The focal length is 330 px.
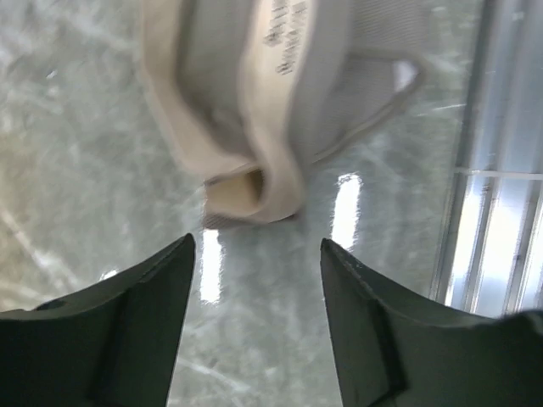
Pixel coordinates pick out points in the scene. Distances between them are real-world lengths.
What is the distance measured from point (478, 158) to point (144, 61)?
0.213 metres

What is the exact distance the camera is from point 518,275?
0.217 meters

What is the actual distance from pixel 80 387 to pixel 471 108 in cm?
23.1

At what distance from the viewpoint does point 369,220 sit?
21.4 centimetres

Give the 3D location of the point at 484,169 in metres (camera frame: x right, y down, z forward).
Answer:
(0.134, -0.023, 0.206)

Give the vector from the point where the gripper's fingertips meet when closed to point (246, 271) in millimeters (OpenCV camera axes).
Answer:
(-10, 26, 72)

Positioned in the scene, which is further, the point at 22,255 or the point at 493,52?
the point at 22,255

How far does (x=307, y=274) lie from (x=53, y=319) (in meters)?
0.174

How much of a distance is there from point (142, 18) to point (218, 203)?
12.4 cm

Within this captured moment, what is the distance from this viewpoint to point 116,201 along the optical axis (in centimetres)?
21.5

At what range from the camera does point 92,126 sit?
207 mm

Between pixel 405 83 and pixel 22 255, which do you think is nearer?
pixel 405 83

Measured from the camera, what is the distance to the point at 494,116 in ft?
0.659

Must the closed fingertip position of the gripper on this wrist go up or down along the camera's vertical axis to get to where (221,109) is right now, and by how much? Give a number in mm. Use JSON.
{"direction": "up", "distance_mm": 77}

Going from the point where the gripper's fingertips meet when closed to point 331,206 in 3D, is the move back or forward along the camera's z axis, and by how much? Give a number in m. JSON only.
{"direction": "forward", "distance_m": 0.063}

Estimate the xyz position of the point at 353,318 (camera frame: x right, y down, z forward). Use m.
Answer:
(0.024, 0.032, 0.094)

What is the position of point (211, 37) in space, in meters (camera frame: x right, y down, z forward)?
(-0.035, -0.100, 0.197)

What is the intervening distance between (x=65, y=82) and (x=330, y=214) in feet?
0.606

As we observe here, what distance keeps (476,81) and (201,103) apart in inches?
6.57

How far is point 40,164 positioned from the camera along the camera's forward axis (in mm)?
212

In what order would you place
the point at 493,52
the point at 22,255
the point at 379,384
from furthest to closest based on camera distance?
the point at 22,255, the point at 493,52, the point at 379,384

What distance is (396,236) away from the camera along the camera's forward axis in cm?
21.5

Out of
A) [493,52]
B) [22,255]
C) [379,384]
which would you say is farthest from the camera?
[22,255]

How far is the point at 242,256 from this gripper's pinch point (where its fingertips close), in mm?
73

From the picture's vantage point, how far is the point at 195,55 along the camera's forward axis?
199mm

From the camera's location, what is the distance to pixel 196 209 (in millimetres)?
215
